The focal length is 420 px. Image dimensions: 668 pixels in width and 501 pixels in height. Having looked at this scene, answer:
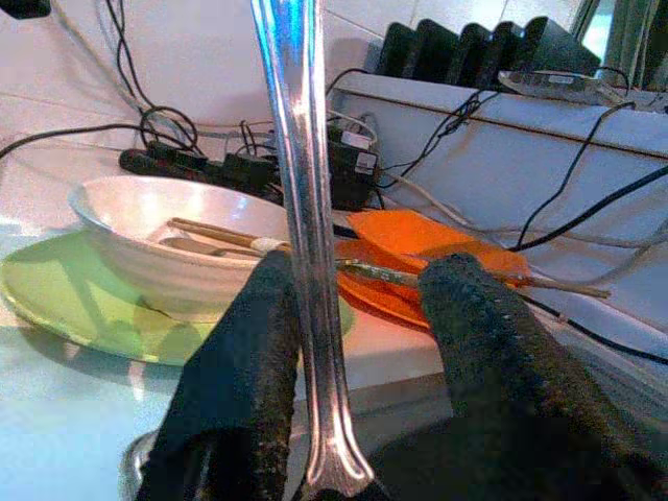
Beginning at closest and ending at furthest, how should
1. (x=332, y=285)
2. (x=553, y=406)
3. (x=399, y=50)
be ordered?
(x=553, y=406) < (x=332, y=285) < (x=399, y=50)

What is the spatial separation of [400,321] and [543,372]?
315 millimetres

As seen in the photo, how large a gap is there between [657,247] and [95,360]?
1.607 ft

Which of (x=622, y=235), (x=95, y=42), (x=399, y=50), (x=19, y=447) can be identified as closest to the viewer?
(x=19, y=447)

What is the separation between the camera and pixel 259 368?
0.208 feet

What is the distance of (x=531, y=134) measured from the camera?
522mm

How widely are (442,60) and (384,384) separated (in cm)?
62.4

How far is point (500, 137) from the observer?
55.8 centimetres

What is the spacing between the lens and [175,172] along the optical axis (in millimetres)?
571

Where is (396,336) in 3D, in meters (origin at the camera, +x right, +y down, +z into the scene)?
(0.052, 0.074, 0.346)

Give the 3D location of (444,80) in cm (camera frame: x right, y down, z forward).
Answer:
(18.2, -26.8, 68.4)

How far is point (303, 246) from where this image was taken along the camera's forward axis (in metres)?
0.082

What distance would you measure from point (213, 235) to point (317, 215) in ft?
0.750

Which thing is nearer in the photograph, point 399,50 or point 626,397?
point 626,397

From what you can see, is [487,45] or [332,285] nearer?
[332,285]

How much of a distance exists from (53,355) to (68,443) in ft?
0.206

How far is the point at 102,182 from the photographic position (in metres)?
0.294

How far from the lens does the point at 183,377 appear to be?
0.066 meters

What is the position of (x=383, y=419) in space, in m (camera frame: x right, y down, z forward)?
(0.031, 0.104, 0.253)

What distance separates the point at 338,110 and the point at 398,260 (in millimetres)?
567

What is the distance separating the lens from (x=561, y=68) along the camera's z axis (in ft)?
1.969

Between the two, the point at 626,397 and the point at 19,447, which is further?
the point at 626,397

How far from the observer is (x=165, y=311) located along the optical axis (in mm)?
266
